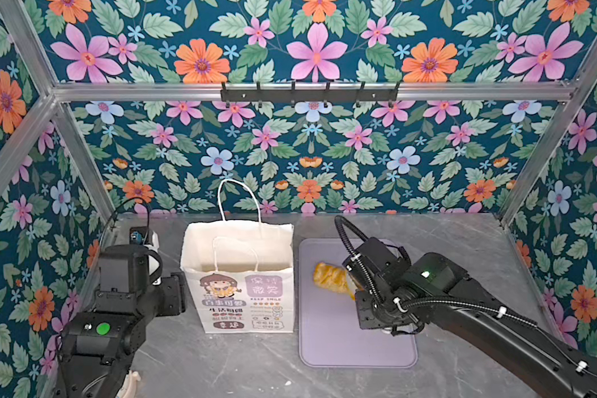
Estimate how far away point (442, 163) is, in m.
1.134
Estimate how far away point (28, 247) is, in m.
0.915
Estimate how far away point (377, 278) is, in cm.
58.1
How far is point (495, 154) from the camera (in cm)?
110.1
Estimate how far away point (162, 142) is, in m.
1.077
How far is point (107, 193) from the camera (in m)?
1.210
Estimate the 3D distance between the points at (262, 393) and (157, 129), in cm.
69.2
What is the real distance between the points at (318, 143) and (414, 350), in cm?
56.8
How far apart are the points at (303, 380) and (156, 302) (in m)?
0.426
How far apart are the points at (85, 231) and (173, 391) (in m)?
0.541
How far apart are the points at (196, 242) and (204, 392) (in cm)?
32.9
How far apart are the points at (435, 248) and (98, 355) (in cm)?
94.0
